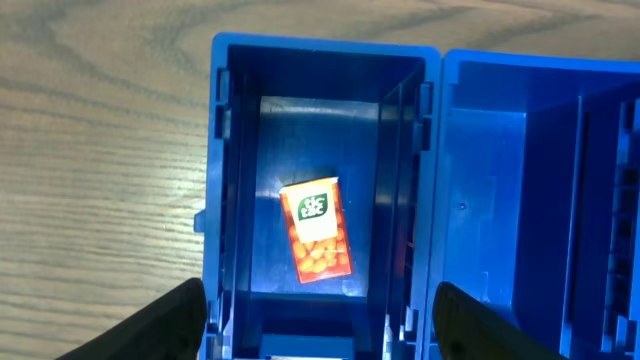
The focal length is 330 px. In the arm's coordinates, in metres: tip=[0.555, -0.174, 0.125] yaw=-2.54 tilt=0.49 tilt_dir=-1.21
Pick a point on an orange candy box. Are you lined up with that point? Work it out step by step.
Orange candy box: pixel (319, 229)
Where the gripper would land: (304, 241)
Error right in the picture: about 0.010 m
Error up in the picture: about 0.007 m
Picture right, in the arm's axes = (cos(yaw), sin(yaw)) = (cos(-2.54), sin(-2.54)) = (-0.824, -0.566)
Picture up, in the arm's axes = (-sin(yaw), cos(yaw)) = (0.566, -0.824)
Move = error right * picture right + error up * picture up = 0.010 * (-0.824, -0.566) + 0.007 * (0.566, -0.824) = (-0.004, -0.011) m
Target = tip + move = (0.555, -0.174) + (-0.004, -0.011) = (0.551, -0.185) m
Distance to move = sqrt((-0.004)^2 + (-0.011)^2) = 0.012 m
Lined up (within 0.02 m)? 0.012 < 0.02, so yes
